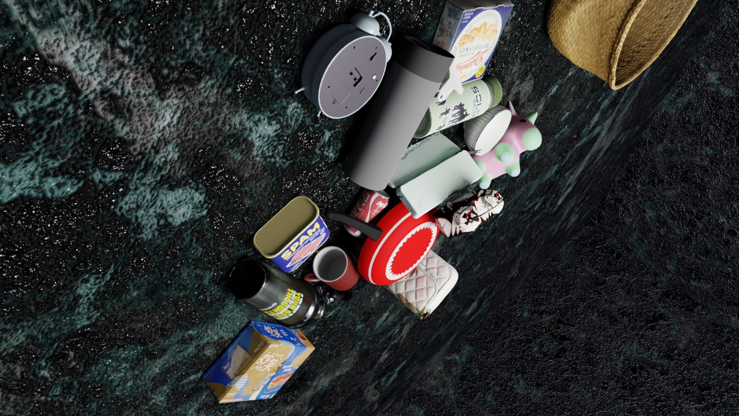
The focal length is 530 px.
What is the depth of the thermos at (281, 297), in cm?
94.7
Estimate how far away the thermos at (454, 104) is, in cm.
97.6
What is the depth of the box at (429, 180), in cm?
101.0
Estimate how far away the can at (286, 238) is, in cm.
88.9
